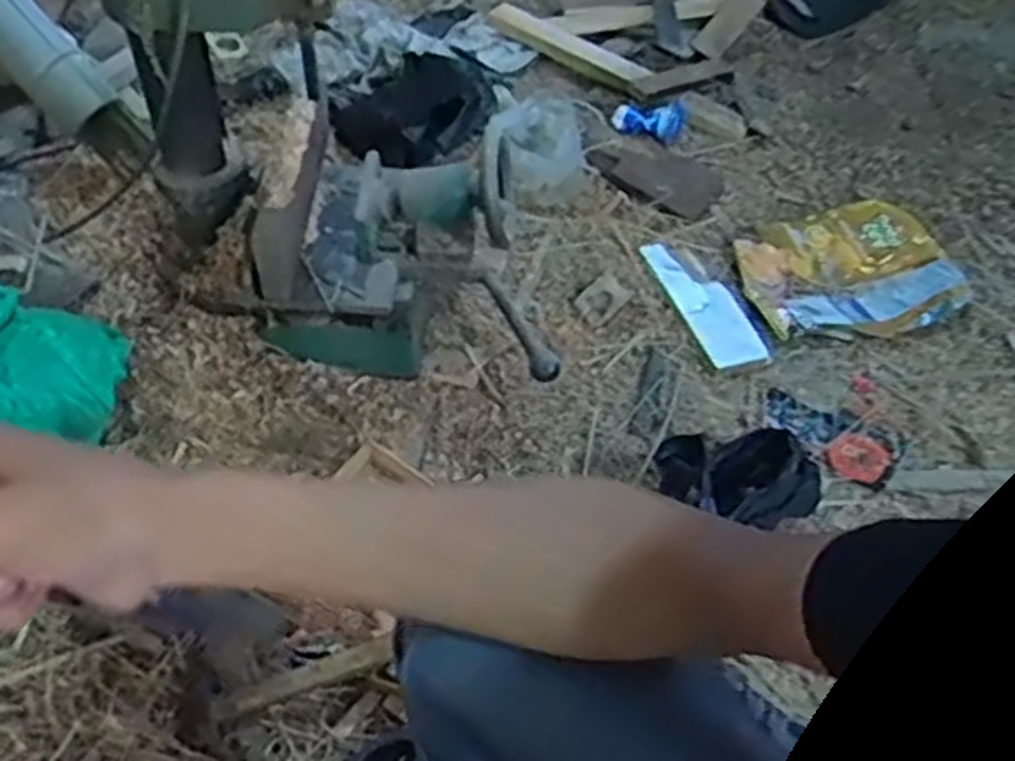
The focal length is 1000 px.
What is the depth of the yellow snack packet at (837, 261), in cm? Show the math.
Edges: (748, 299), (942, 248)
Physical size ≈ 26.1 cm
Size in pixels = √((942 − 748)² + (299 − 248)²) = 201 px
Distance = focal length × physical size ÷ size in pixels = 1000 × 26.1 ÷ 201 = 129.9 cm
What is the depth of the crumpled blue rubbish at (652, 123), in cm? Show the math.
Edges: (610, 123), (685, 120)
Physical size ≈ 10.9 cm
Size in pixels = √((685 − 610)² + (123 − 120)²) = 75 px
Distance = focal length × physical size ÷ size in pixels = 1000 × 10.9 ÷ 75 = 145.3 cm
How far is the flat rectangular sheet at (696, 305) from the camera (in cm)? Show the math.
Edges: (658, 242), (740, 367)
Physical size ≈ 18.6 cm
Size in pixels = √((740 − 658)² + (367 − 242)²) = 149 px
Distance = focal length × physical size ÷ size in pixels = 1000 × 18.6 ÷ 149 = 124.8 cm
